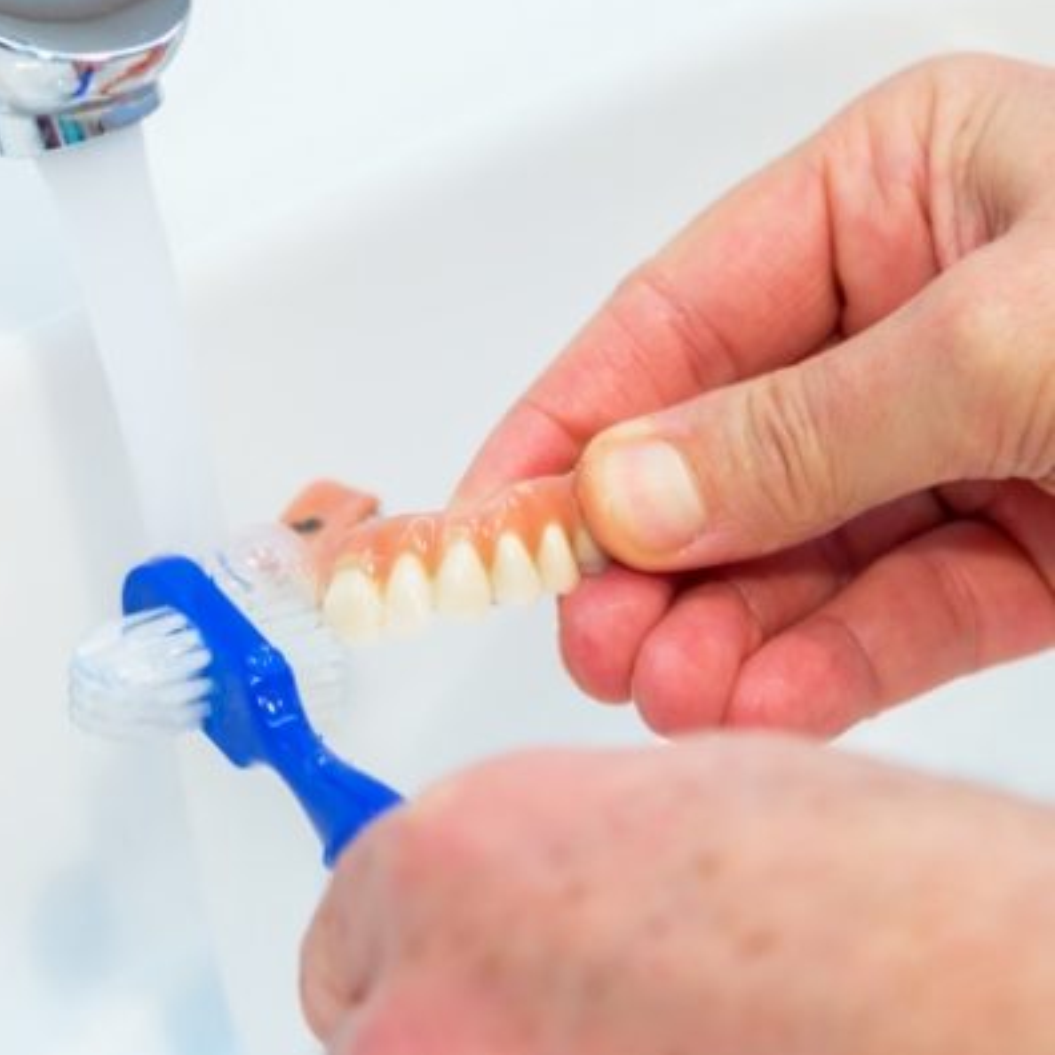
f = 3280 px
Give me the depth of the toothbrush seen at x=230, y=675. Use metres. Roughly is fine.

The toothbrush seen at x=230, y=675 appears at a camera distance of 0.52 m.

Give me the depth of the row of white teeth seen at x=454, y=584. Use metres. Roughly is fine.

The row of white teeth seen at x=454, y=584 appears at a camera distance of 0.52 m.

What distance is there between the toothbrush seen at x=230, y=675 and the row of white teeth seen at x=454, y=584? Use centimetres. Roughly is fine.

The actual distance between the toothbrush seen at x=230, y=675 and the row of white teeth seen at x=454, y=584 is close to 4 cm.

